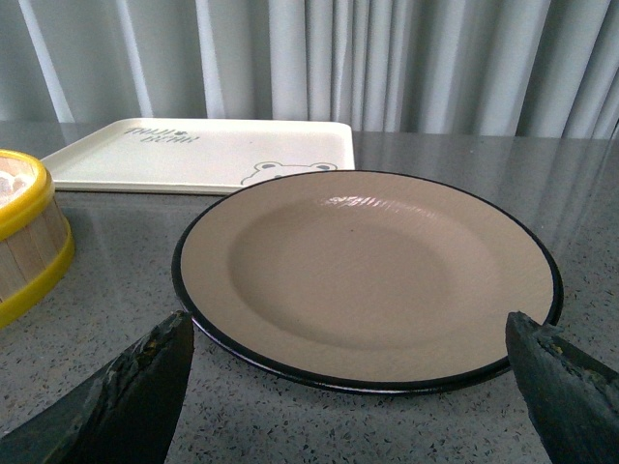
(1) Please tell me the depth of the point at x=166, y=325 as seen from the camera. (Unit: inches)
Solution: The depth is 3.5 inches.
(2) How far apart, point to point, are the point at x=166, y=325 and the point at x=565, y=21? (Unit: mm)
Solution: Looks like 689 millimetres.
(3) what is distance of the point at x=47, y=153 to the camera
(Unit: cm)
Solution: That's 53.9 centimetres.
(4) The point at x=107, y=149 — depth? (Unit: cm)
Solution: About 54.3 centimetres.
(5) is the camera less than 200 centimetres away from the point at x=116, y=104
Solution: yep
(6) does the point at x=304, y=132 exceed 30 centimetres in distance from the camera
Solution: yep
